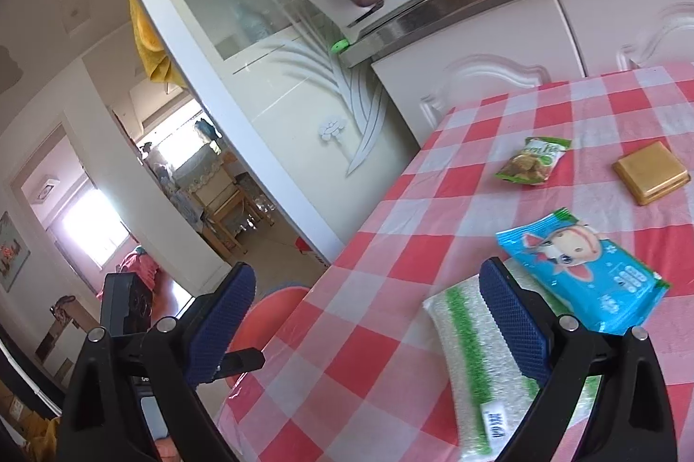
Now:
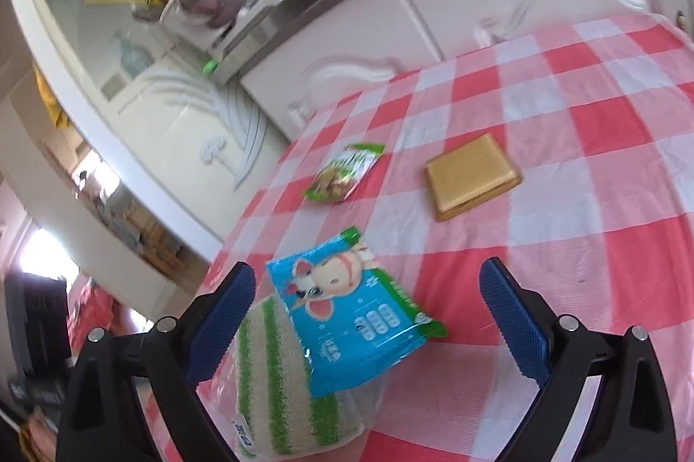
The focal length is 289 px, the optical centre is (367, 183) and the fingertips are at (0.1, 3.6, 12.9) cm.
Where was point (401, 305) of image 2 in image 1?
[641, 266]
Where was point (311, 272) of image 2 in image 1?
[552, 242]
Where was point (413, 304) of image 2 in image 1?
[647, 266]
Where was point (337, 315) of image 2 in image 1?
[597, 276]
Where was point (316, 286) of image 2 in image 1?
[564, 254]
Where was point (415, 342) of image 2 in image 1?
[661, 293]
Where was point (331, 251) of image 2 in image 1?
[554, 227]
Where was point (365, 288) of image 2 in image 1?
[608, 254]
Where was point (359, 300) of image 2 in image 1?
[608, 264]
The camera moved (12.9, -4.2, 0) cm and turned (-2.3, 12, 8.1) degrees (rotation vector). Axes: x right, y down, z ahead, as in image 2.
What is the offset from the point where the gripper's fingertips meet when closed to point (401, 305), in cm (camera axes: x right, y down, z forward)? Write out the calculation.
Match in image 1: (641, 266)
Lens distortion: too large to triangulate
Depth by eye ≈ 14.5 cm
Right of the camera ≈ 1.9 cm
Down from the camera ≈ 6.6 cm
Offset = (right, down, depth) − fingertips = (1.9, 6.6, 14.5) − (0.1, 3.6, 12.9) = (1.8, 3.0, 1.6) cm
Would the fingertips close on that exact spot? no
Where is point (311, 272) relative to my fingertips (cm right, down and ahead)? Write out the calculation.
Match in image 1: (552, 242)
Lens distortion: too large to triangulate
Depth by eye ≈ 18.5 cm
Right of the camera ≈ -3.7 cm
Down from the camera ≈ 6.0 cm
Offset = (right, down, depth) − fingertips = (-3.7, 6.0, 18.5) − (0.1, 3.6, 12.9) = (-3.8, 2.4, 5.6) cm
Would the fingertips close on that exact spot? no
